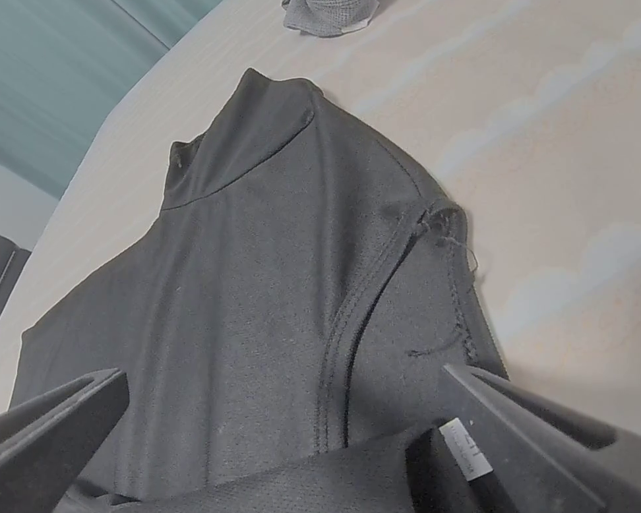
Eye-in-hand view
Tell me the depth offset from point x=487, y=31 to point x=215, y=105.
20.7 cm.

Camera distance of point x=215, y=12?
86.5 cm.

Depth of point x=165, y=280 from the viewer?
24.2 cm.

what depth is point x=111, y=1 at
103.4 cm.

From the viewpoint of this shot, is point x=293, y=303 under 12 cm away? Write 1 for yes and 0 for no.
0

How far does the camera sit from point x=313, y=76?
26.6 cm.

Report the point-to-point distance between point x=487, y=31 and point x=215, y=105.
31.6 cm.

